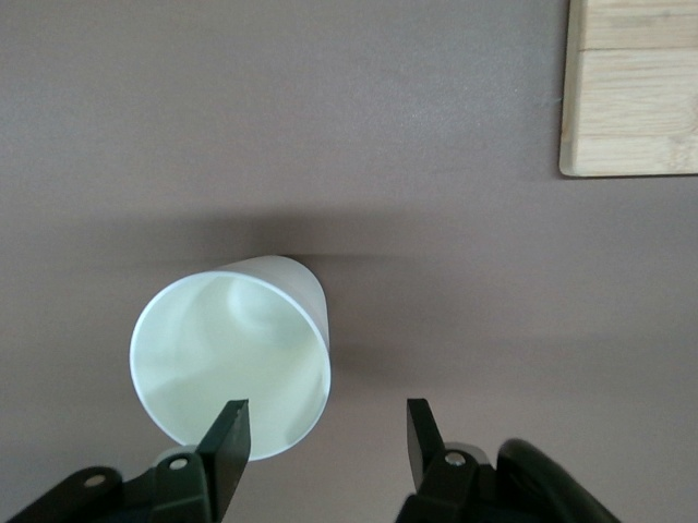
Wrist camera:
### Find which of the cup at (236, 331) and the wooden cutting board at (630, 70) is closer to the robot's fingertips.
cup

